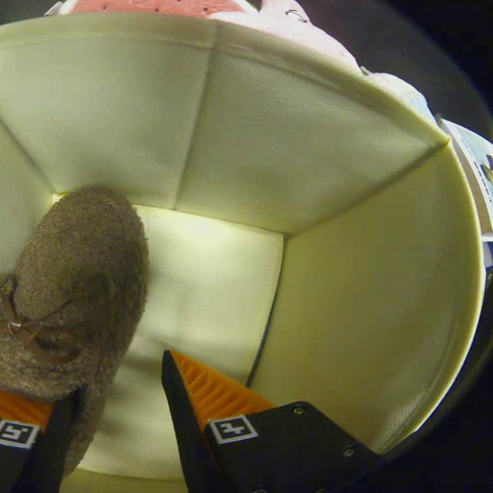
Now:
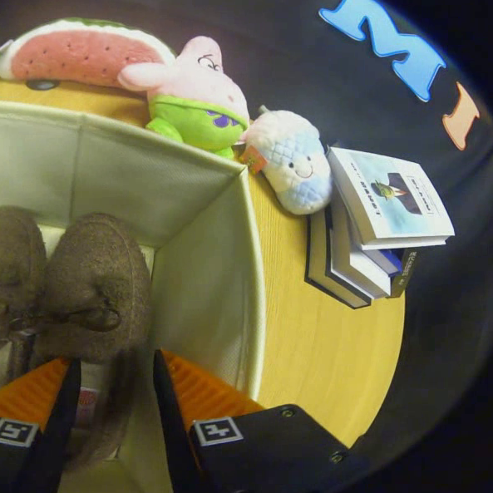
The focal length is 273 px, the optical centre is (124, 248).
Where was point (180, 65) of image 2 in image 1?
[270, 16]
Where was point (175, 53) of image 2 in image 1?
[256, 7]
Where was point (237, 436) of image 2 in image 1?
on the gripper
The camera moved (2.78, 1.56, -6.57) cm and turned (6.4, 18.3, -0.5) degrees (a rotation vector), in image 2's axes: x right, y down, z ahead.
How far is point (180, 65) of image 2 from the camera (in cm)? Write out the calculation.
In image 1: (270, 16)
Lens distortion: too large to triangulate
Depth: about 28.7 cm
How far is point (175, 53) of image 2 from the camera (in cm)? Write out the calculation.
In image 1: (256, 7)
Lens distortion: too large to triangulate
Depth: about 30.8 cm
